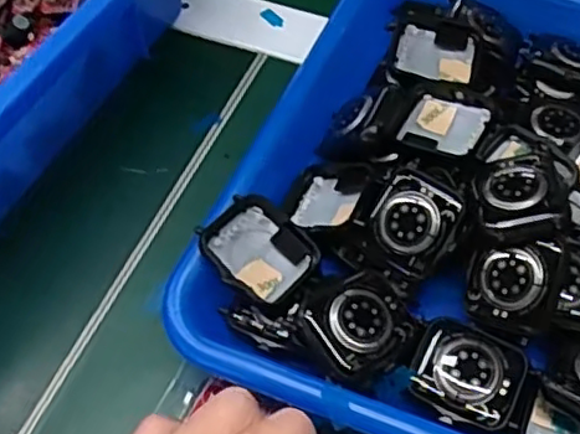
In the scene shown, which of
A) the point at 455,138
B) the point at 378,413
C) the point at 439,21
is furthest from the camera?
the point at 439,21

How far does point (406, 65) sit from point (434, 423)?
0.544 feet

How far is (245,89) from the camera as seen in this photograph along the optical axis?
1.306ft

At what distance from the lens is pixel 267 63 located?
0.408 metres

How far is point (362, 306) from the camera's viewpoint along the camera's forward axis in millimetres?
276

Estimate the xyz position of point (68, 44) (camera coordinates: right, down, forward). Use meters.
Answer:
(-0.096, -0.076, 0.338)

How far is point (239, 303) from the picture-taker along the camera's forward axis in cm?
30.4

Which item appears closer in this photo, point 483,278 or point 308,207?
point 483,278

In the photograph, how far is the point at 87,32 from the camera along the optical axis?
348 millimetres

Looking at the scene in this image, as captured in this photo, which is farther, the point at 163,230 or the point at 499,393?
the point at 163,230

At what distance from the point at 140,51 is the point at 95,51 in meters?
0.039

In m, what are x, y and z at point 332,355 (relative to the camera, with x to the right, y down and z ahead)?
(0.015, 0.050, 0.269)

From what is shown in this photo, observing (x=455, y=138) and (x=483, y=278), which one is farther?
(x=455, y=138)

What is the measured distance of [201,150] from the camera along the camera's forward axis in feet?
1.237

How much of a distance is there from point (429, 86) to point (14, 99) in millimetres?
176

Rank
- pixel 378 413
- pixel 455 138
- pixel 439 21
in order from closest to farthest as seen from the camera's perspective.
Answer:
pixel 378 413 < pixel 455 138 < pixel 439 21

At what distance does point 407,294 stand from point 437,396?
0.045 meters

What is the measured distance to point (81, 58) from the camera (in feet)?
1.159

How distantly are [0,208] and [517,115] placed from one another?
238mm

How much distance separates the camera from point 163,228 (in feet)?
1.173

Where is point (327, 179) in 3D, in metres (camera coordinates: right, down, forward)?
(0.017, -0.017, 0.332)

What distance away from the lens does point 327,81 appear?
35.2cm

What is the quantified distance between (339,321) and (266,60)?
7.32 inches
